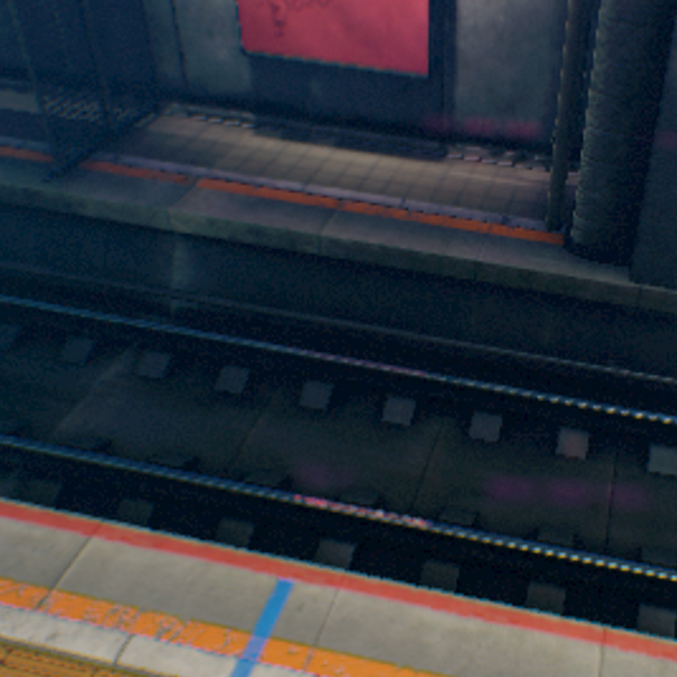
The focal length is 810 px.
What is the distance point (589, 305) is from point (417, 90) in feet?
14.0

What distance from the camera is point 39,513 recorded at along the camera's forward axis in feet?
23.8

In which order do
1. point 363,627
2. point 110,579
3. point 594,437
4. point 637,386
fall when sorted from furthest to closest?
1. point 637,386
2. point 594,437
3. point 110,579
4. point 363,627

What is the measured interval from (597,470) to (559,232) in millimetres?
3183

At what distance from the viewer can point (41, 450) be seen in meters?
9.04

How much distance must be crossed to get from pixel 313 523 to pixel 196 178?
5.43 metres

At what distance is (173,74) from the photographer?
13.0 meters

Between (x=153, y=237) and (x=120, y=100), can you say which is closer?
(x=153, y=237)

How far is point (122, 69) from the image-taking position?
13.3 metres

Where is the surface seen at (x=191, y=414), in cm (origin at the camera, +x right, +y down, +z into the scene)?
(-153, 82, 978)

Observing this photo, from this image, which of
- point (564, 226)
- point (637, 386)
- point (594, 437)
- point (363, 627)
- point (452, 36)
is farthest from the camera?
point (452, 36)

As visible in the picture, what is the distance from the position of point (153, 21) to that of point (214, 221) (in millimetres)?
3808

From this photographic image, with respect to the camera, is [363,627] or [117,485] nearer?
[363,627]

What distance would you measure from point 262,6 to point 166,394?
521cm

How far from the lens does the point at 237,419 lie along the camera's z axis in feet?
31.7

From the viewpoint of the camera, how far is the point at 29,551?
6.97 meters

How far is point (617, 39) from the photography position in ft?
25.9

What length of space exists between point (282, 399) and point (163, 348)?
166 centimetres

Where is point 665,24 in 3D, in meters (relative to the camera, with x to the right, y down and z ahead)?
(3.31, -3.21, 7.57)

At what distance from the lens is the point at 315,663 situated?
5960mm

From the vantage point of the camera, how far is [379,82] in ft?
38.5

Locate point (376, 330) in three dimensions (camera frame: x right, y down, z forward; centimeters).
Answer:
(54, -12, 1035)

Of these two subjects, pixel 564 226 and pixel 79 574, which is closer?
pixel 79 574
